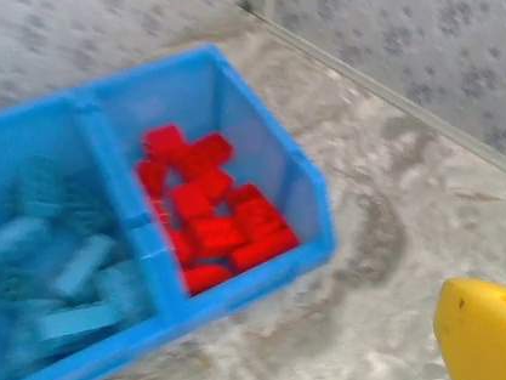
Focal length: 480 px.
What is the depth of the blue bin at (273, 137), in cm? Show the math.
Real size: about 24.5 cm
Edge pixels: (83, 85), (163, 341)
Apparent size = sqrt((163 - 83)^2 + (341 - 85)^2) = 268 px
Depth = focal length * real size / apparent size = 480 * 24.5 / 268 = 43.9 cm
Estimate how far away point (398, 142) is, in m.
0.57
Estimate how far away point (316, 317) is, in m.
0.43
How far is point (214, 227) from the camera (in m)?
0.45
